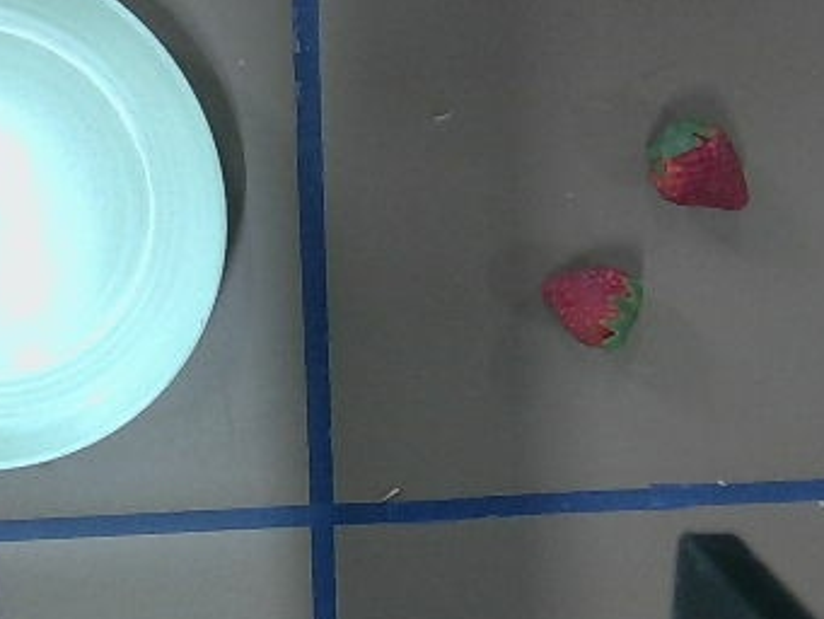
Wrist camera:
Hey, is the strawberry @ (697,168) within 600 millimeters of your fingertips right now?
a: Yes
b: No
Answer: a: Yes
